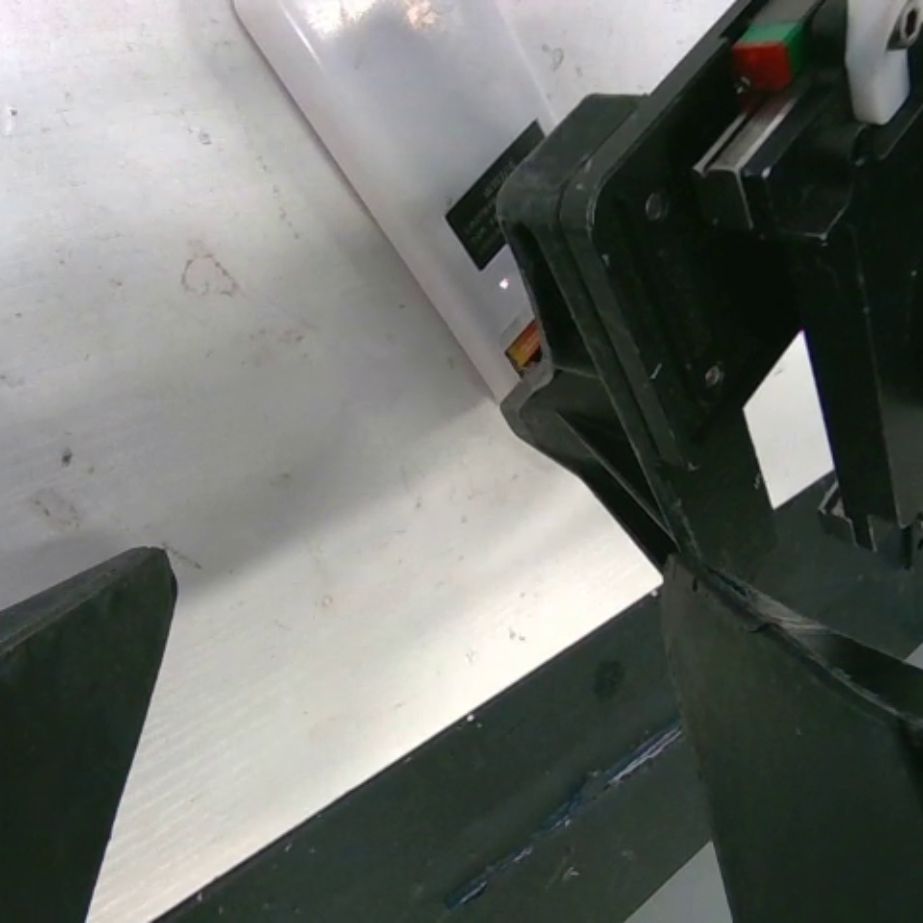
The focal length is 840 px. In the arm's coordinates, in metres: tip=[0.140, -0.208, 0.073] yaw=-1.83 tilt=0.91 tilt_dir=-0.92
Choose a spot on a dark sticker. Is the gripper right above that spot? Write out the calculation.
Dark sticker: at (473, 216)
Going straight down, the gripper lands at: (256, 496)
Error right in the image ~ 0.050 m
Error up in the image ~ 0.066 m
Image right, in the arm's axes = (cos(yaw), sin(yaw)) = (cos(-1.83), sin(-1.83)) = (-0.256, -0.967)
Image up, in the arm's axes = (-sin(yaw), cos(yaw)) = (0.967, -0.256)
Move = error right * image right + error up * image up = 0.050 * (-0.256, -0.967) + 0.066 * (0.967, -0.256) = (0.051, -0.065) m
Goal = tip + move = (0.140, -0.208) + (0.051, -0.065) = (0.191, -0.273) m
Distance to move = sqrt(0.051**2 + (-0.065)**2) = 0.083 m
Lined up (within 0.02 m)? 0.083 >= 0.02, so no
